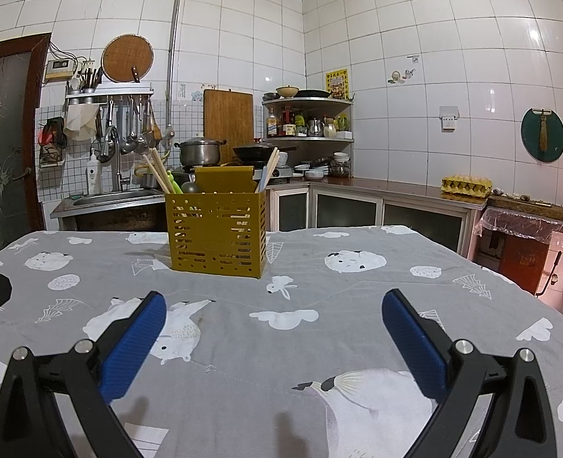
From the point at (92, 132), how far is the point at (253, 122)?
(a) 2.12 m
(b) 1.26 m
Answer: (b)
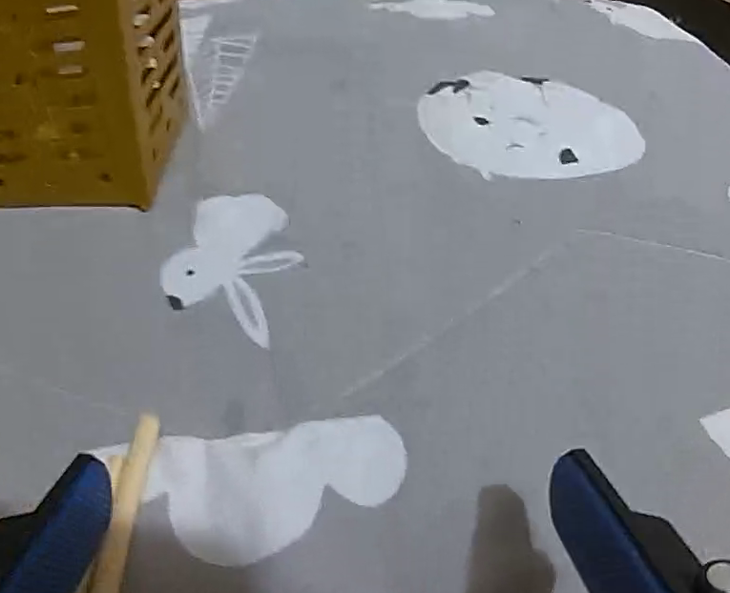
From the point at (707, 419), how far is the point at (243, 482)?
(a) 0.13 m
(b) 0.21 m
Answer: (a)
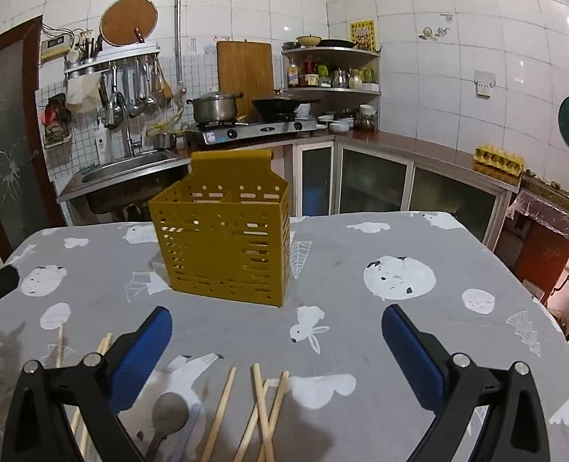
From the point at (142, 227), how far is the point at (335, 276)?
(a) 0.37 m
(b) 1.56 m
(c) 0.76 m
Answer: (a)
